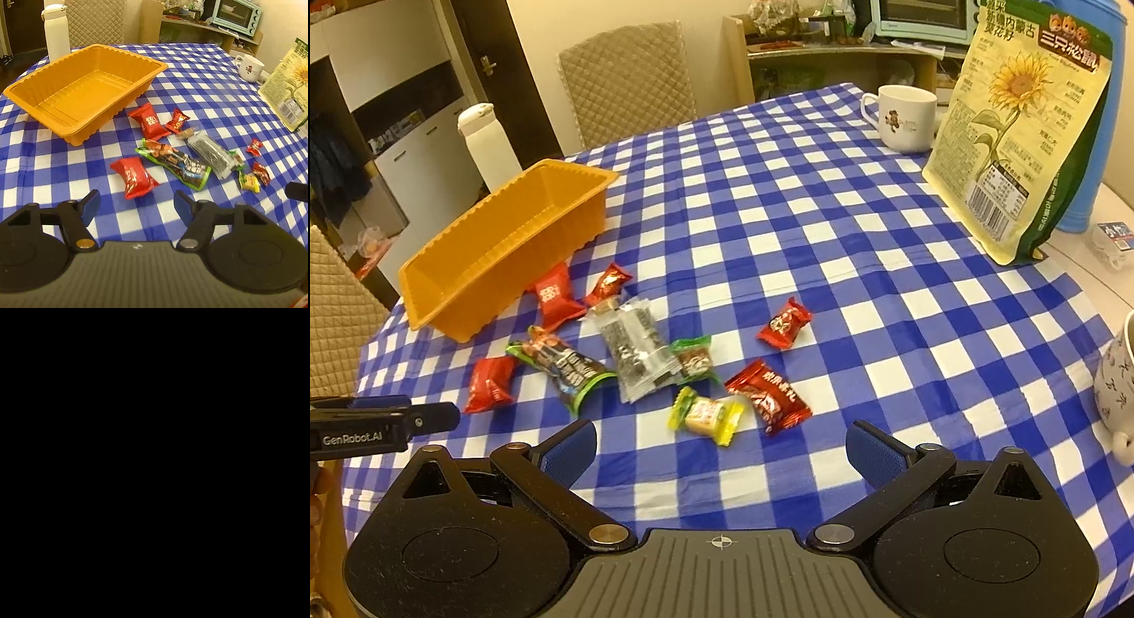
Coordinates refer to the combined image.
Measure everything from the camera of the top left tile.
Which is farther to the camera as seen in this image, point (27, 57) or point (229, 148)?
point (27, 57)

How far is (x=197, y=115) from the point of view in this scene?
0.347 m

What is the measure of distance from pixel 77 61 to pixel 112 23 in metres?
0.890

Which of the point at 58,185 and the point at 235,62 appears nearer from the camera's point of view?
the point at 58,185

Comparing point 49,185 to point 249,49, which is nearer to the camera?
point 49,185

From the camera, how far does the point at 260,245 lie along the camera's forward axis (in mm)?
54

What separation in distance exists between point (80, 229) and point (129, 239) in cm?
14.4

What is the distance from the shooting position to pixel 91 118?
0.671 ft

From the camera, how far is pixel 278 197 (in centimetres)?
25.9

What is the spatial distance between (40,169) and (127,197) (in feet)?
0.458

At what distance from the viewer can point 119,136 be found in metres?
0.283

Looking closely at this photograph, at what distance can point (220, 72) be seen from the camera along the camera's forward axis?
0.522 meters

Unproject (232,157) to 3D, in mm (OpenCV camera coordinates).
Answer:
(130, 6, 271)

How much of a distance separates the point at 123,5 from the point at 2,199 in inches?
49.11

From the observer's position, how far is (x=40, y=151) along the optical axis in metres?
0.239

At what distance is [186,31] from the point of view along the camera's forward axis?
4.087 feet

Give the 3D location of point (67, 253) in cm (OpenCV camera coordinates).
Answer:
(-3.0, 3.6, 5.0)
